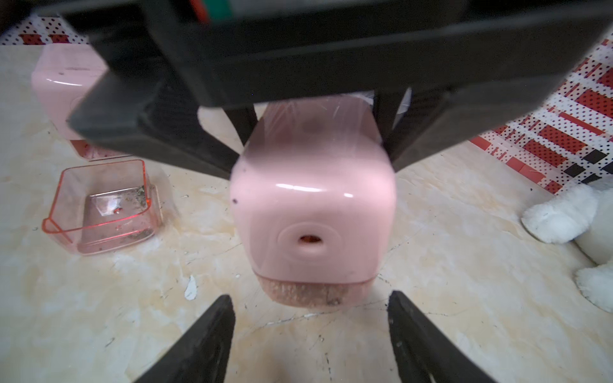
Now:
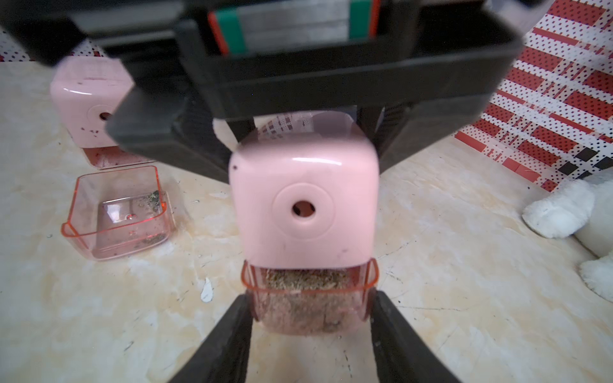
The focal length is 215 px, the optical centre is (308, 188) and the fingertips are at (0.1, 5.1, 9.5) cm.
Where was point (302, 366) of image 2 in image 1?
[283, 367]
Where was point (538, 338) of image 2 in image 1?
[526, 346]
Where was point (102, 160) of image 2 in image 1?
[92, 151]
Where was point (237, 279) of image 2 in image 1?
[223, 278]
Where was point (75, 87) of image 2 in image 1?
[57, 78]
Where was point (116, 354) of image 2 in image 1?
[96, 350]
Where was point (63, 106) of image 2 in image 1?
[44, 97]
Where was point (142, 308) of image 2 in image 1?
[125, 304]
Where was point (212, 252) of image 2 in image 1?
[198, 249]
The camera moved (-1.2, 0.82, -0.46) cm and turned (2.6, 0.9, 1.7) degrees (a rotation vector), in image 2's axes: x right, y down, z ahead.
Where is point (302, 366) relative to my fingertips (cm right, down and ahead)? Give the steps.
Same point in image 1: (283, 367)
Lens distortion: small
With the camera's turn undone = (283, 367) rotated by (-2.6, -0.9, -1.7) degrees = (284, 385)
Shift in y = 385 - 366 = 19 px
Pixels from centre = 385 - 188 = 197 px
Depth = (focal length * move down - pixels from centre * move ahead) / shift = (215 * 0.82 - 197 * (-0.46)) / 19 = (176.3 - (-90.62)) / 19 = 266.92 / 19 = 14.0 cm
Right of the camera ≈ -0.4 cm
Down from the camera ≈ 10.8 cm
Offset = (right, down, depth) - fingertips = (-0.4, 10.8, 14.0) - (0.1, 5.1, 9.5) = (-0.5, 5.7, 4.5) cm
Between the fingers? no
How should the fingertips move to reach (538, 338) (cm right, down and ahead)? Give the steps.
Same point in image 1: (526, 346)
Lens distortion: small, but non-square pixels can throw off triangulation
Depth ≈ 19.6 cm
Right of the camera ≈ 21.1 cm
Down from the camera ≈ 12.9 cm
Offset = (right, down, depth) - fingertips = (21.1, 12.9, 19.6) - (0.1, 5.1, 9.5) = (21.0, 7.8, 10.1) cm
Between the fingers? no
